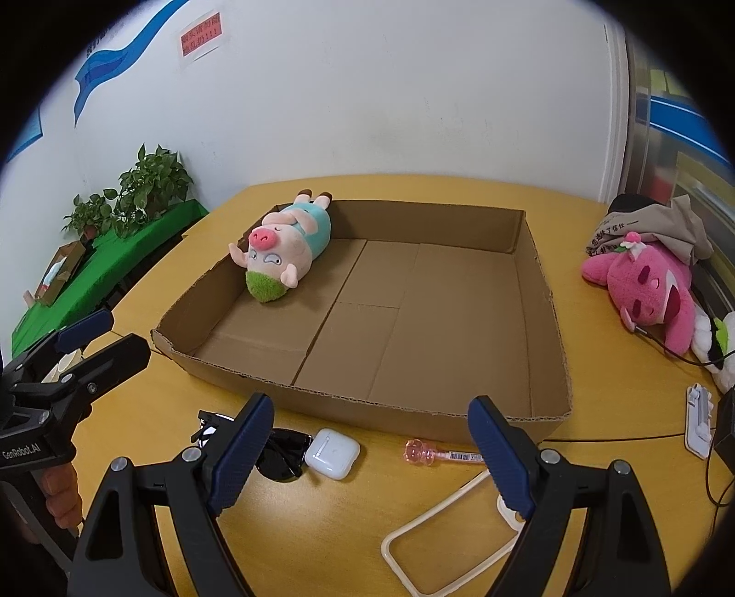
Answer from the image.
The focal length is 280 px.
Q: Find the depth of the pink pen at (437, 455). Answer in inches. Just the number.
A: 8.8
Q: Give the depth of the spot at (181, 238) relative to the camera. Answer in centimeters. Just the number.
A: 108.2
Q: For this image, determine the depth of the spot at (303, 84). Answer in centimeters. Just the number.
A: 66.2
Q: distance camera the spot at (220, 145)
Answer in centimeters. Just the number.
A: 87.0
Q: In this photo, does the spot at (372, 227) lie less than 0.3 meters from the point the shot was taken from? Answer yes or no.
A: no
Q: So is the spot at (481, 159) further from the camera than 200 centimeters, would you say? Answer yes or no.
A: no
